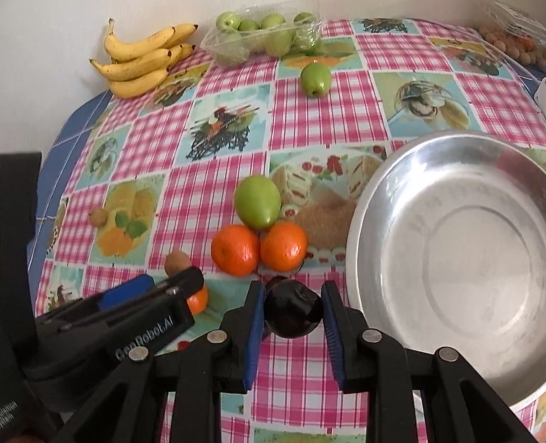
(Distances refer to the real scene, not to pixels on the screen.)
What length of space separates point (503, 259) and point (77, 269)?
0.484 meters

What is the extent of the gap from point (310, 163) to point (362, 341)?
0.621 feet

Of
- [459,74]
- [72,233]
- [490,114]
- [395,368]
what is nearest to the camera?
[395,368]

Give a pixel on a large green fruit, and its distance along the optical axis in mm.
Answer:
[258, 203], 196 mm

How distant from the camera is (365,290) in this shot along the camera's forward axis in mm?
156

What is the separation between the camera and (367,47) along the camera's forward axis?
298 mm

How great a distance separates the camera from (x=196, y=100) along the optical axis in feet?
1.105

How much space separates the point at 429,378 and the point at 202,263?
20.2 cm

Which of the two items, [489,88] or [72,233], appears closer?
[489,88]

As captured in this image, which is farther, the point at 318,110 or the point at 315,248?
the point at 318,110

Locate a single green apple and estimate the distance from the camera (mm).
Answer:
(315, 79), 247 mm

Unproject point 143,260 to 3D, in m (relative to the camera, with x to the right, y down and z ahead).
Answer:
(-0.139, 0.041, 0.248)

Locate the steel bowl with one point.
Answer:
(472,253)

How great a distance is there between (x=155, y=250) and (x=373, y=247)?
20.9cm

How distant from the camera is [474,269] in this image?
156 millimetres

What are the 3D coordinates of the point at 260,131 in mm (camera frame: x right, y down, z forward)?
(-15, -100, 274)

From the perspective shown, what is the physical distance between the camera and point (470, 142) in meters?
0.168

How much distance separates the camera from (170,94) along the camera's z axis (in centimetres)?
37.2

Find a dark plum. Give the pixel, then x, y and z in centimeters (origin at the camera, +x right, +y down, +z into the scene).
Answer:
(292, 312), at (0.8, 4.0, 10.7)

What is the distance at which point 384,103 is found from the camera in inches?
9.65

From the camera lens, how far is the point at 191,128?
31.3cm
